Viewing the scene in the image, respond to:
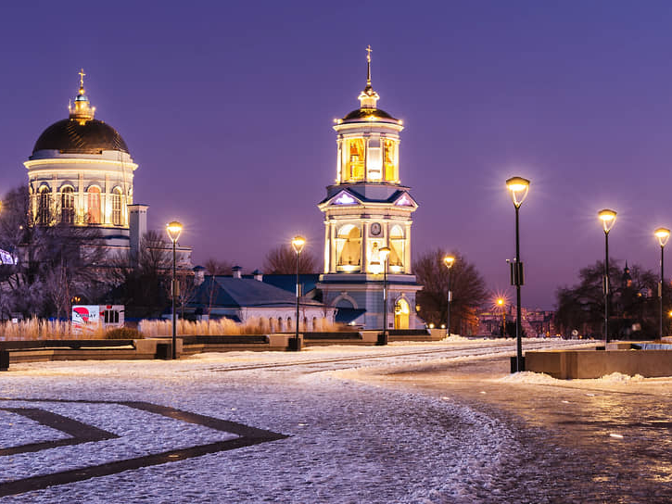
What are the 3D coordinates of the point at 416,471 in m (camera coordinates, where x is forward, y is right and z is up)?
(10.68, 0.87, -2.37)

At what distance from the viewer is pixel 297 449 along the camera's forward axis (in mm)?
12011

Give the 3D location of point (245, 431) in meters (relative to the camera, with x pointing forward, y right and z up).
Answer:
(13.64, -1.26, -2.48)

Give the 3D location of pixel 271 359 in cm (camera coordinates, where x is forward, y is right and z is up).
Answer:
(3248, -214, -356)

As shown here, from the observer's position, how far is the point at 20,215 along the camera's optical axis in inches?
2604

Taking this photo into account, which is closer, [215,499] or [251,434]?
[215,499]

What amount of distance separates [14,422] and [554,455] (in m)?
7.66

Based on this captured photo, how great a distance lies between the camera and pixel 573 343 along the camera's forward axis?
54125 mm

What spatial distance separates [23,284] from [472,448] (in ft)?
183

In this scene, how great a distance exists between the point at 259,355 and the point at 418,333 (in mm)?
21685

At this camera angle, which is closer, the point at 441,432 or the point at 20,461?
the point at 20,461

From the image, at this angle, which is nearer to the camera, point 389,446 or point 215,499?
point 215,499

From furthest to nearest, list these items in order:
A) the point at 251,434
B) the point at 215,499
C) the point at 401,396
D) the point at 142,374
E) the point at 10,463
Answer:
the point at 142,374
the point at 401,396
the point at 251,434
the point at 10,463
the point at 215,499

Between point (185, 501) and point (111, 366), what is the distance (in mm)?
20441

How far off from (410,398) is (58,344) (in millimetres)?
16803

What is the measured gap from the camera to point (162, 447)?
12085mm

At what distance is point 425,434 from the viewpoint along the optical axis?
13.5 m

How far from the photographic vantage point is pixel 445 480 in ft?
33.2

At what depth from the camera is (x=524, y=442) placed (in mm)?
12779

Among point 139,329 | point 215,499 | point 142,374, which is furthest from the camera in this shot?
point 139,329

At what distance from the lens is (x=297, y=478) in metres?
10.1

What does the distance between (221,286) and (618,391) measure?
6081cm

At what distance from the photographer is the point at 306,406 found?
56.1 ft
